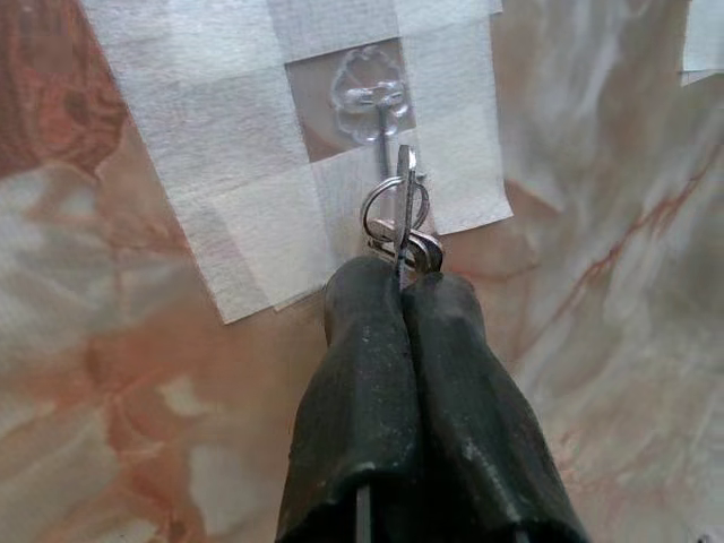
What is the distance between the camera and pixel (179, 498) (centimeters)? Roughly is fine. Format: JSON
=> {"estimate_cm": 13}
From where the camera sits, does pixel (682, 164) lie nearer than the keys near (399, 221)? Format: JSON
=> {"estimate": false}
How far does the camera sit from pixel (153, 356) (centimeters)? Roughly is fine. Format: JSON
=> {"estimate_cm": 11}
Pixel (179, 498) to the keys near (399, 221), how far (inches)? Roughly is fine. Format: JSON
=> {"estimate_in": 4}
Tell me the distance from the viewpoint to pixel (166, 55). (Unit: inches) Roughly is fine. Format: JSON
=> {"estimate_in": 4}
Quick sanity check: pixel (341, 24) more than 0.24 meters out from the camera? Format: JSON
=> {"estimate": false}
